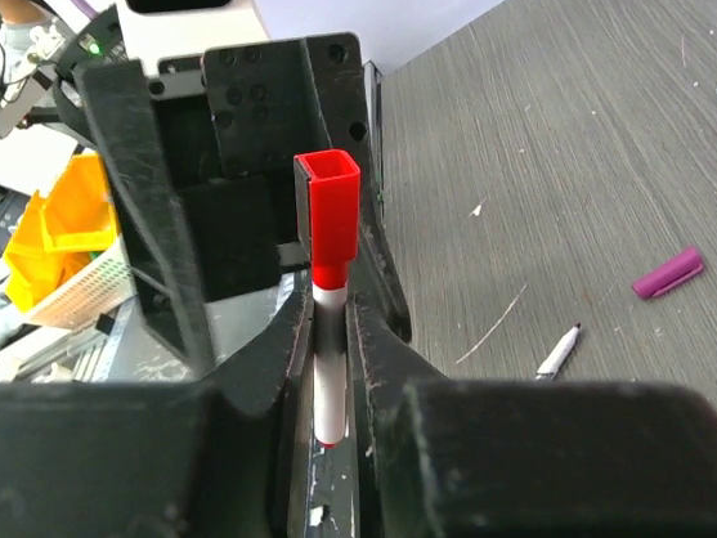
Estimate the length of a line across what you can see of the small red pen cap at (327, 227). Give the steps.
True size ≈ 3.4 cm
Edge pixels: (327, 151), (327, 288)
Apparent size = 288 − 151 = 137 px
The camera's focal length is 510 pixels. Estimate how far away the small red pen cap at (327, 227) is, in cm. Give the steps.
Depth = focal length × true size / apparent size = 510 × 3.4 / 137 = 12.7 cm
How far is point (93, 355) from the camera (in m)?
0.790
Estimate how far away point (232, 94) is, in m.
0.187
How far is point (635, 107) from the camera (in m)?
0.405
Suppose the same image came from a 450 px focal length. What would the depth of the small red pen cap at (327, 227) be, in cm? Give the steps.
Depth = focal length × true size / apparent size = 450 × 3.4 / 137 = 11.2 cm
